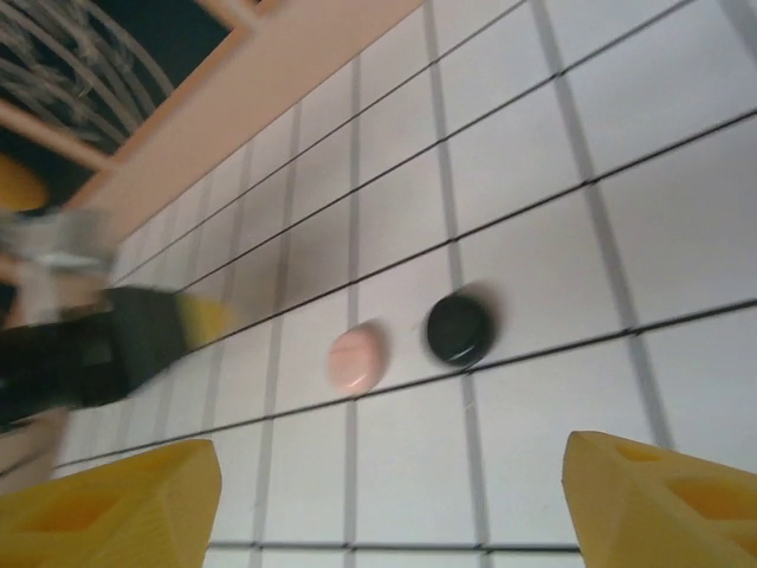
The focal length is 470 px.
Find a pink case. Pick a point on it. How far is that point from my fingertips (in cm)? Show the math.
Where the fingertips would meet: pixel (388, 461), depth ≈ 9.3 cm
Pink case: pixel (356, 360), depth ≈ 34.5 cm
Forward = object depth − fingertip depth = 34.5 − 9.3 = 25.2 cm
Right of the fingertips ≈ -1.8 cm
Down from the fingertips ≈ 1.8 cm
Total distance = √(forward² + right² + down²) = √(25.2² + (-1.8)² + 1.8²) = 25.3 cm
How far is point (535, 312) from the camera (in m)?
0.283
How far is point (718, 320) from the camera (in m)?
0.220
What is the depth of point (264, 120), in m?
0.626
